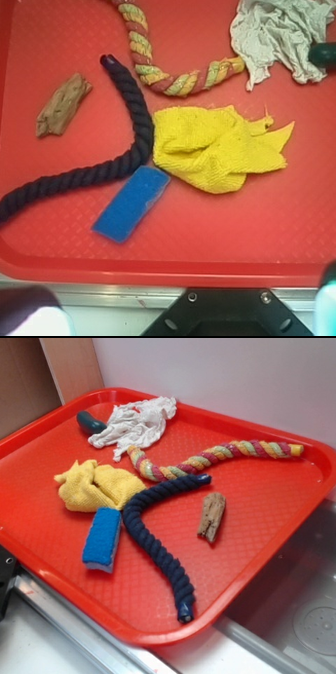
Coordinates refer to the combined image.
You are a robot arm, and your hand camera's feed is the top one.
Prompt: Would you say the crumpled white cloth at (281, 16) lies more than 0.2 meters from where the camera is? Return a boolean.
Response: True

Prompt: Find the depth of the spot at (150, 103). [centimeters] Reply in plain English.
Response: The spot at (150, 103) is at a depth of 31.3 centimeters.

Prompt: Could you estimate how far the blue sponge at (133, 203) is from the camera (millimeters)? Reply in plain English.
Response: The blue sponge at (133, 203) is at a depth of 290 millimeters.

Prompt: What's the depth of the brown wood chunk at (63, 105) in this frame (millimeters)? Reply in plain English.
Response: In camera coordinates, the brown wood chunk at (63, 105) has a depth of 308 millimeters.

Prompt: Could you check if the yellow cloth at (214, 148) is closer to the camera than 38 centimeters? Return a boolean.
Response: True

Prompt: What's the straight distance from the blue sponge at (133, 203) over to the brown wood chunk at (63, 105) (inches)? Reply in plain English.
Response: The estimated distance from the brown wood chunk at (63, 105) to the blue sponge at (133, 203) is 4.2 inches.

